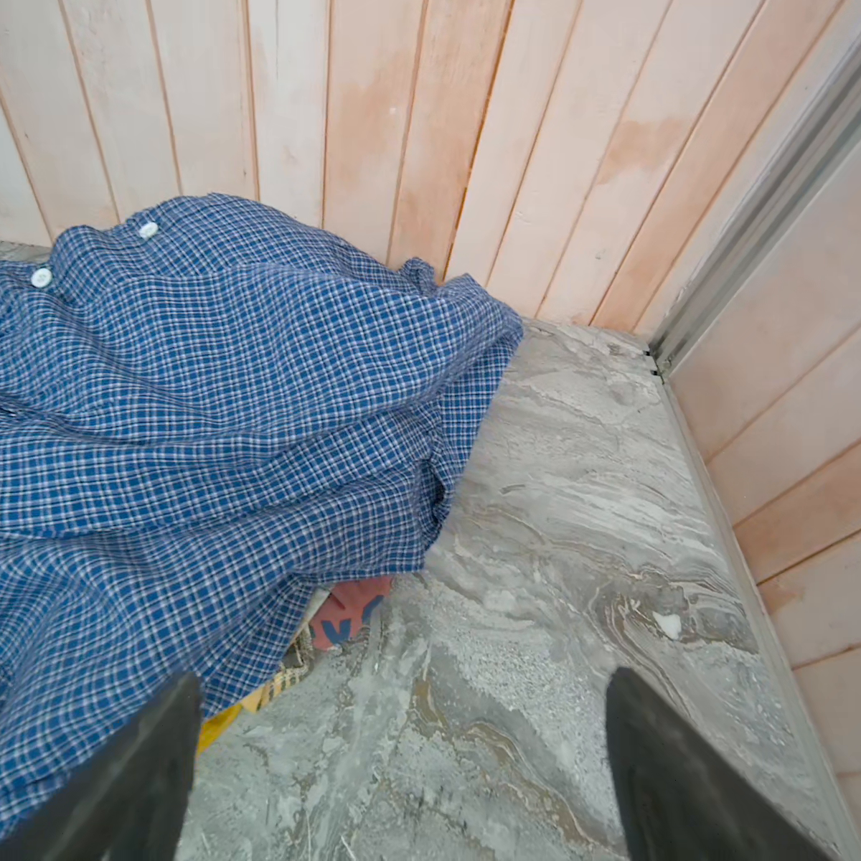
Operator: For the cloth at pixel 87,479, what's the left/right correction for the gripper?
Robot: 143 millimetres to the left
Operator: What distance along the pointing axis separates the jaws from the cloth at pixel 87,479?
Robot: 128 millimetres
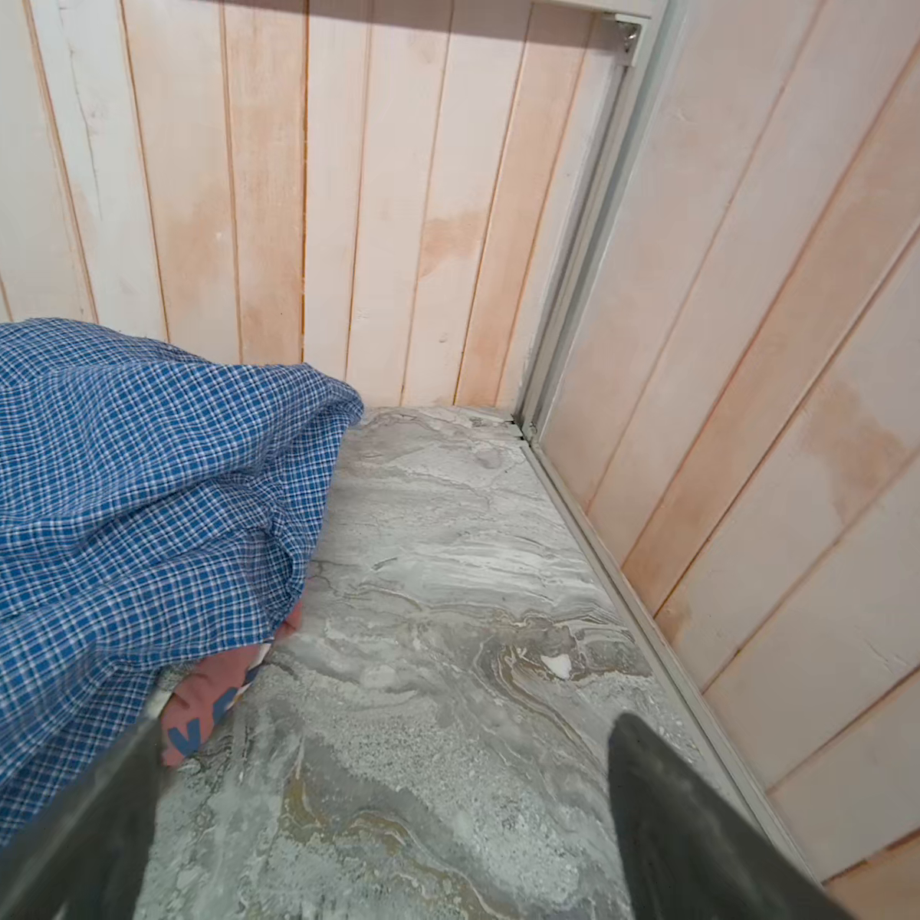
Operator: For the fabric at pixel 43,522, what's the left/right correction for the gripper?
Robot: 158 millimetres to the left
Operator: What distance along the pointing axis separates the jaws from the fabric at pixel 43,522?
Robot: 142 millimetres
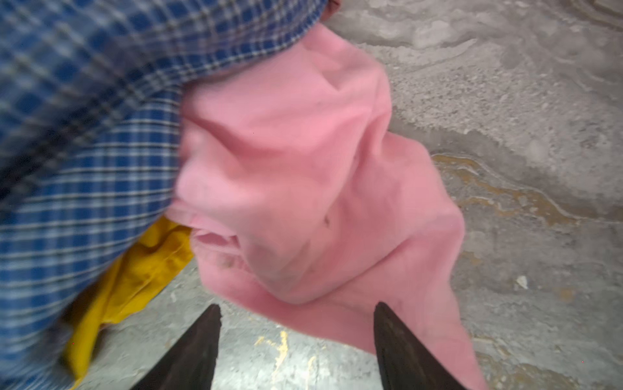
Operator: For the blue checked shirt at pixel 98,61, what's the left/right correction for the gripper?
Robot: 51 millimetres to the left
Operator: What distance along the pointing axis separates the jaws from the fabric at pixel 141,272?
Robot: 38 millimetres
